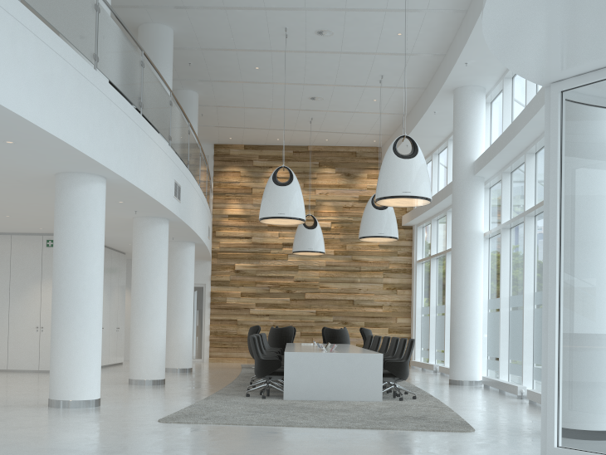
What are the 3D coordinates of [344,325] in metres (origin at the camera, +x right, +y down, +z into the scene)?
(1.28, 2.97, 22.27)

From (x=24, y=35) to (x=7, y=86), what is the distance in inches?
25.8

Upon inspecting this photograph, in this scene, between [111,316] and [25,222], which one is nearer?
[25,222]

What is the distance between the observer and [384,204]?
11.8 meters

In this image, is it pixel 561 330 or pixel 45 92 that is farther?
pixel 45 92

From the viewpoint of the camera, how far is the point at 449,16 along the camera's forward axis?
13.6 meters

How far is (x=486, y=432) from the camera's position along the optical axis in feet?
25.9

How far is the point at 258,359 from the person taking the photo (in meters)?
11.2

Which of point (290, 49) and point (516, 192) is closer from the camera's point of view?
point (516, 192)

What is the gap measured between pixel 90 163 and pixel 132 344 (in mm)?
5066

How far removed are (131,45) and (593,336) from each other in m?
7.80

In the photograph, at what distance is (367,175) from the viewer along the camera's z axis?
900 inches

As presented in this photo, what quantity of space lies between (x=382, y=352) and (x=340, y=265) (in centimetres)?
791

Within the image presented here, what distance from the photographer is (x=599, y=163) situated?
18.6 ft

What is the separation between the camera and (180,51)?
15577 mm

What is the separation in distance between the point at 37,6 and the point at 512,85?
31.7ft

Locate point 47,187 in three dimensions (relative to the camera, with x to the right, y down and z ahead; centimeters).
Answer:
(-375, -58, 1099)

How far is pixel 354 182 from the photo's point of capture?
74.9 feet

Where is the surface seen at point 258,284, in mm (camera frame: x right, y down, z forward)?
(-1355, 1740, 22439)

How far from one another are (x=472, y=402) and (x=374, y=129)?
36.6ft

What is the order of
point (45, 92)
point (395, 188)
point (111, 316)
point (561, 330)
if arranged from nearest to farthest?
point (561, 330) < point (45, 92) < point (395, 188) < point (111, 316)

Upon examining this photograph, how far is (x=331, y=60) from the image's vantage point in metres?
15.8

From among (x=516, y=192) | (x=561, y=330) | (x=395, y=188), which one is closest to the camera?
(x=561, y=330)
